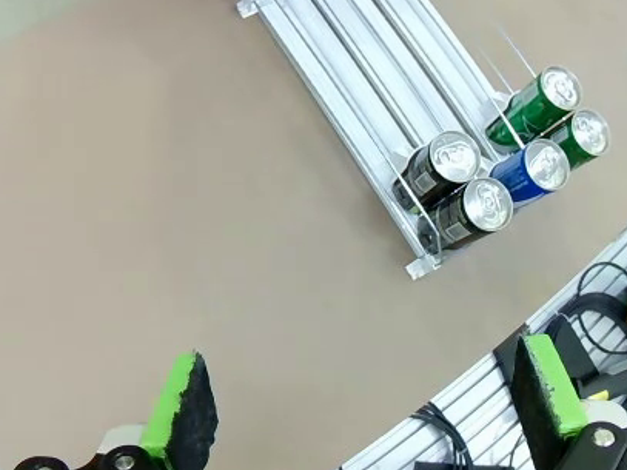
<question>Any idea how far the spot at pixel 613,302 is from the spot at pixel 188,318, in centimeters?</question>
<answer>66.4 cm</answer>
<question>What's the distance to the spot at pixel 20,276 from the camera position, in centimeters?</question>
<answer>51.5 cm</answer>
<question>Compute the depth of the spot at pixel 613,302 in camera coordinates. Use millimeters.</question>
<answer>809 mm</answer>
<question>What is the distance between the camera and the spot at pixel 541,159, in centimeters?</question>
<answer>49.6 cm</answer>
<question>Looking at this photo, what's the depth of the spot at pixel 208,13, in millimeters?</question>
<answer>615 mm</answer>
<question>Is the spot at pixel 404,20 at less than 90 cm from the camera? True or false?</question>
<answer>true</answer>
